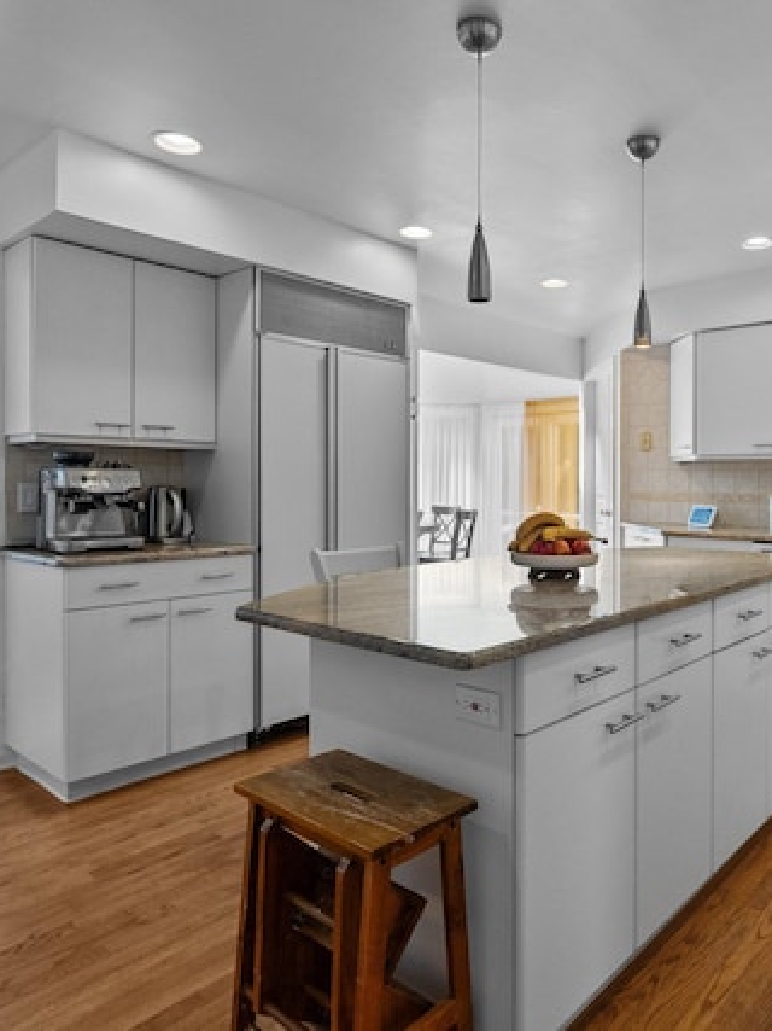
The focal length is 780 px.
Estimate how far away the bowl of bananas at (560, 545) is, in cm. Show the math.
Edges: (510, 541), (601, 541)
Physical size ≈ 26.6 cm
Apparent size = 601 - 510 = 91 px
Depth = focal length * physical size / apparent size = 780 * 26.6 / 91 = 228.0 cm
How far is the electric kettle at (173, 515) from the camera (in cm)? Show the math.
Edges: (170, 486), (170, 543)
Physical size ≈ 26.0 cm
Apparent size = 543 - 486 = 57 px
Depth = focal length * physical size / apparent size = 780 * 26.0 / 57 = 355.8 cm
